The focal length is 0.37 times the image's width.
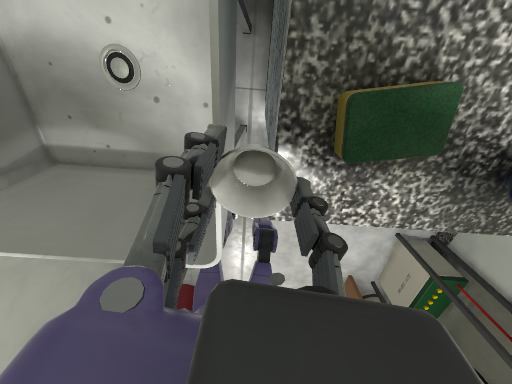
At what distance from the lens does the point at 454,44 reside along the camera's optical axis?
7.16 inches

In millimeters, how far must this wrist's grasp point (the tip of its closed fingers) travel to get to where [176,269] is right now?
75

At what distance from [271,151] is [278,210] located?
5.5cm

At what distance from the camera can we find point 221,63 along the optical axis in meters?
0.211

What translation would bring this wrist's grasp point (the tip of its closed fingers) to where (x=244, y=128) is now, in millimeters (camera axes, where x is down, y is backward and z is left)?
(-306, -827, 55)

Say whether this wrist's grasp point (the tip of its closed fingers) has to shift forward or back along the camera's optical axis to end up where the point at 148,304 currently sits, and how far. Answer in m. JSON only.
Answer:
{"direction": "back", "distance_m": 0.113}

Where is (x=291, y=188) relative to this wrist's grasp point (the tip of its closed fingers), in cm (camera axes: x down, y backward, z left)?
(-0.2, -0.5, -2.8)

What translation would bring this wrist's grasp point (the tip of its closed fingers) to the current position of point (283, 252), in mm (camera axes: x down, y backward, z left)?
(440, -1321, -200)

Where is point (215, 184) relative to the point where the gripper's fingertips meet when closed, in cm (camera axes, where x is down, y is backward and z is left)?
(-0.5, -0.6, 3.2)

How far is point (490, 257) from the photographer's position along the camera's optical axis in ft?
3.474

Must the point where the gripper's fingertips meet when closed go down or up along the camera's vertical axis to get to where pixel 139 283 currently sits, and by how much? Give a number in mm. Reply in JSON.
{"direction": "down", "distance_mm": 20}

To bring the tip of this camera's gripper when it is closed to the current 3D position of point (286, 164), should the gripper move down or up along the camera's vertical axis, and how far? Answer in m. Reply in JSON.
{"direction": "up", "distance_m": 0.019}

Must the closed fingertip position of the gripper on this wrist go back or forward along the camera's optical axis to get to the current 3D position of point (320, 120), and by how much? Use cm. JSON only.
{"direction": "forward", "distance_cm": 6.1}

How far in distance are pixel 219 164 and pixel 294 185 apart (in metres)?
0.058

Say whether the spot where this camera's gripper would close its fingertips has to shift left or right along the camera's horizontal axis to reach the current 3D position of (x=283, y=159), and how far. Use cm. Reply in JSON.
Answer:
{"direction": "right", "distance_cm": 1.9}

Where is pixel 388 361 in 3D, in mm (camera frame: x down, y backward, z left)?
(17, -21, -14)

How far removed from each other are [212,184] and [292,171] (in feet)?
0.202

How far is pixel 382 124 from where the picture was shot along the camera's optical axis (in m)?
0.185

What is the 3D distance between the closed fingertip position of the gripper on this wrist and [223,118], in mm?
140

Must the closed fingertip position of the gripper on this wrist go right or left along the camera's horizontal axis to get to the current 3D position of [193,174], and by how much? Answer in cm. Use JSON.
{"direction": "left", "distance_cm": 3.2}
